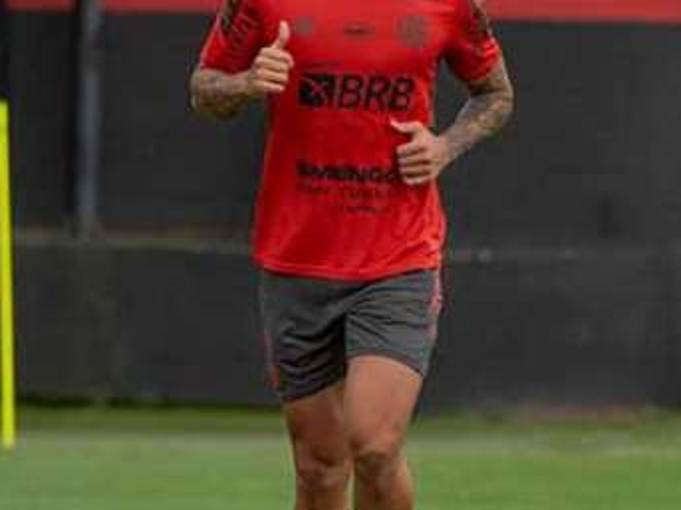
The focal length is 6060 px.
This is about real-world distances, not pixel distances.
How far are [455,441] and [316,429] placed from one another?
1446cm

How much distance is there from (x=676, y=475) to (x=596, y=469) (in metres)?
0.55

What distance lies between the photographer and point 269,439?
30603 millimetres

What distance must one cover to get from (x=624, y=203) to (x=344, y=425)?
16.2 m

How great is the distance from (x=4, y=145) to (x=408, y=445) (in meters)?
2.66

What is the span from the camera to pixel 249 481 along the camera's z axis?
27.1 m

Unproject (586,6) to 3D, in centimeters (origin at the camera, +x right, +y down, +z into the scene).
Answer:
(130, -131, 3210)

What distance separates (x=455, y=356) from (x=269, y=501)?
6.19 metres

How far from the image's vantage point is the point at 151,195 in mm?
32318

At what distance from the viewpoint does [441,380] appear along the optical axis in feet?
105

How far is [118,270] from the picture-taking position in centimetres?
3144

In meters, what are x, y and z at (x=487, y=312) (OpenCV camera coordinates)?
(0.77, 0.30, 31.87)

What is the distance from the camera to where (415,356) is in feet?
52.9

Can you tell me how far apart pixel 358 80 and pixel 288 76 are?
0.22m

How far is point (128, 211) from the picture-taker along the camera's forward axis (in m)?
32.3

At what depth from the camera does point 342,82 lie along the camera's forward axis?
52.8ft

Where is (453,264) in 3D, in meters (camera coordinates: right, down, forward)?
(0.59, 0.05, 31.77)

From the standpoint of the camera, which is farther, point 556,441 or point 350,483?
point 556,441

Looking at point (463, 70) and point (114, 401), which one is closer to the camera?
point (463, 70)

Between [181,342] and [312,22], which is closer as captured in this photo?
[312,22]

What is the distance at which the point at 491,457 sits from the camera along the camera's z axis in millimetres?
29132
